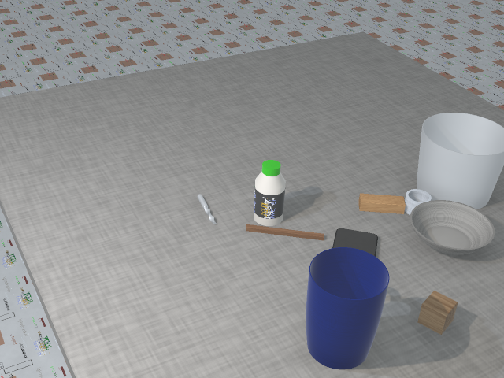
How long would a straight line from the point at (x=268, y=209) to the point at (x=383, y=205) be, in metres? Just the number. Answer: 0.207
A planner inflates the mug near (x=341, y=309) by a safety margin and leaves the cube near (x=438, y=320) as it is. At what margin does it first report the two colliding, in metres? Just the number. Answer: 0.081
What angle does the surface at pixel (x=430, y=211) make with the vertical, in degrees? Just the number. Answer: 36
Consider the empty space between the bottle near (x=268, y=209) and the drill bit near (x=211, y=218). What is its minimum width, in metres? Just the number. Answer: 0.065
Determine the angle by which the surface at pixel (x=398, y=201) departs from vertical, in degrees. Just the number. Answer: 88
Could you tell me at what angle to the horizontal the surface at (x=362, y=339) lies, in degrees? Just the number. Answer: 86
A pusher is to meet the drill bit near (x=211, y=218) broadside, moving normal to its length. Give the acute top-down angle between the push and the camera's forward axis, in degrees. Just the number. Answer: 69
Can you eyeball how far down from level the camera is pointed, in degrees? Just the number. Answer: 34
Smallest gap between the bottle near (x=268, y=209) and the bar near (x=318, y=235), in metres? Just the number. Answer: 0.011
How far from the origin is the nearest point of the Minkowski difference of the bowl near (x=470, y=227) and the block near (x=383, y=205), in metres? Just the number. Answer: 0.031
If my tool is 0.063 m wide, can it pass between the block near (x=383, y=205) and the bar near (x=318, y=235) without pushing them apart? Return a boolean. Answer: true
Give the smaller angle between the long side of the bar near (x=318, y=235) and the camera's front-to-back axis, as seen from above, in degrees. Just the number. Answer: 83
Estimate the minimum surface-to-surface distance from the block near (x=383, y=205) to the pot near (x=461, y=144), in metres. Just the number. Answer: 0.048
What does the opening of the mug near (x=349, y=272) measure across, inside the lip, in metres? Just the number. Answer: 0.097
